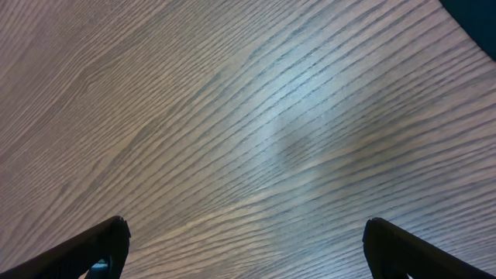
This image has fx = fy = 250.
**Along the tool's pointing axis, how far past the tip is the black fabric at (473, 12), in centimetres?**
Projected onto the approach axis, the distance from the fingertips to the black fabric at (473, 12) comes to 13.1 cm.

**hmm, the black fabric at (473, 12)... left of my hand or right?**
The lateral correction needed for the black fabric at (473, 12) is to the right.

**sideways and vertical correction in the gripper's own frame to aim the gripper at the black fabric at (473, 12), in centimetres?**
The in-plane displacement from the gripper axis to the black fabric at (473, 12) amounts to 16.3 cm to the right and 7.9 cm up.

